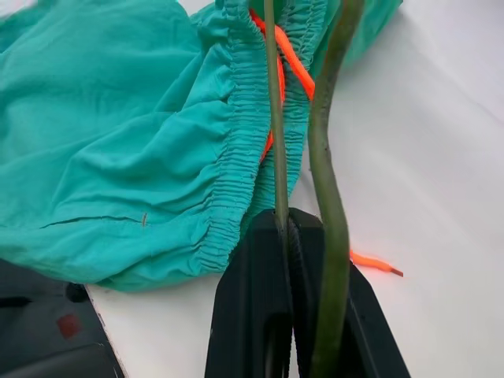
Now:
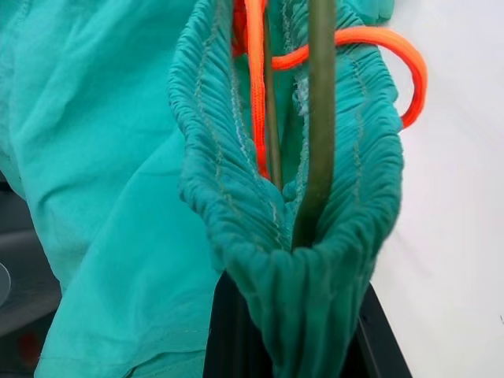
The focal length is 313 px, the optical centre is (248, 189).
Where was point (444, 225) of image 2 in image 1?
[438, 255]
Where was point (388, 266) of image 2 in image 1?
[394, 299]
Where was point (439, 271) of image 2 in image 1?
[444, 299]
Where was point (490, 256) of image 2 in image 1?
[490, 280]
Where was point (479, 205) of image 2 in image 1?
[465, 234]
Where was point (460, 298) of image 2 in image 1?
[473, 326]
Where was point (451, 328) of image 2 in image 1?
[474, 359]
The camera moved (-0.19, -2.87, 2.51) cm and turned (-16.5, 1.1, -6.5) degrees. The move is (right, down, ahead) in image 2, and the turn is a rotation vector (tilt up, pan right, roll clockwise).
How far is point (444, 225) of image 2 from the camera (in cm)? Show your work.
Same point in image 1: (438, 255)
Lens distortion: small
Without the rotation = (438, 255) rotated by (16.5, -1.1, 6.5) degrees = (422, 184)
Disparity in y = 184 - 225 = -41 px
Pixels from centre = 184 - 189 = -5 px
Depth = (focal length · move down - pixels from centre · move ahead) / disparity = (313 · (-2.87) - (-5) · 2.51) / (-41) = (-898.31 - (-12.55)) / (-41) = -885.76 / (-41) = 21.6 cm
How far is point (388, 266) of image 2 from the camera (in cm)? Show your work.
Same point in image 1: (394, 299)
Lens distortion: small
Without the rotation = (394, 299) rotated by (16.5, -1.1, 6.5) degrees = (371, 218)
Disparity in y = 218 - 266 = -48 px
Pixels from centre = 218 - 189 = 29 px
Depth = (focal length · move down - pixels from centre · move ahead) / disparity = (313 · (-2.87) - 29 · 2.51) / (-48) = (-898.31 - 72.79) / (-48) = -971.1 / (-48) = 20.2 cm
